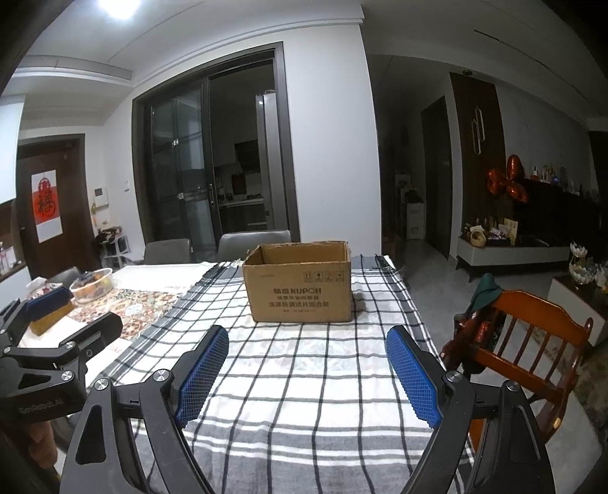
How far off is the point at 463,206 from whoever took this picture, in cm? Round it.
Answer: 211 cm
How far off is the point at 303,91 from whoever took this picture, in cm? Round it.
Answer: 132 cm
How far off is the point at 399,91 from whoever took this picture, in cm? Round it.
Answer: 266 cm
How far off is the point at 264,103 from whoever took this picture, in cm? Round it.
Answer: 158 cm
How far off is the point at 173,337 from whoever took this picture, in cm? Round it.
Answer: 49 cm
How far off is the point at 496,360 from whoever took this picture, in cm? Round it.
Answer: 41 cm
